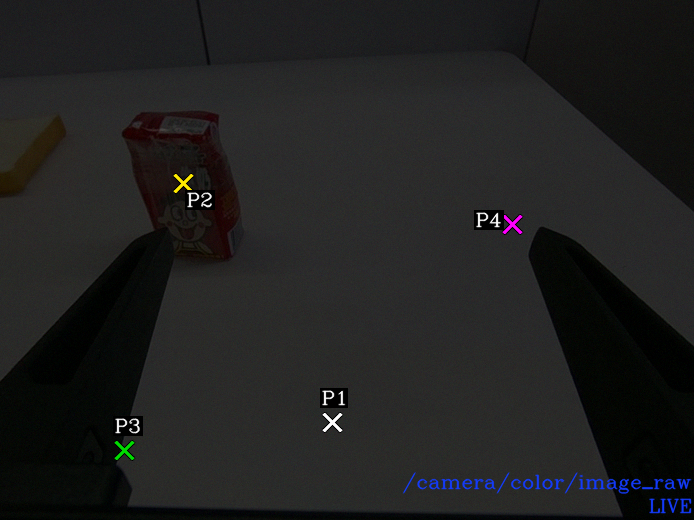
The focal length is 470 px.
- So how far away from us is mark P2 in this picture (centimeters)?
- 24.9 cm.
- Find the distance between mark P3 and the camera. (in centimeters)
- 18.5 cm or so.
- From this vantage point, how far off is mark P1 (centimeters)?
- Roughly 19.8 cm from the viewpoint.
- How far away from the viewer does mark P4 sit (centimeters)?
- The camera is 31.3 cm from mark P4.
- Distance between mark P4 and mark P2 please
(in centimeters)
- Approximately 20.7 cm.
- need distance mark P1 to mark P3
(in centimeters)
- My estimate is 8.7 cm.
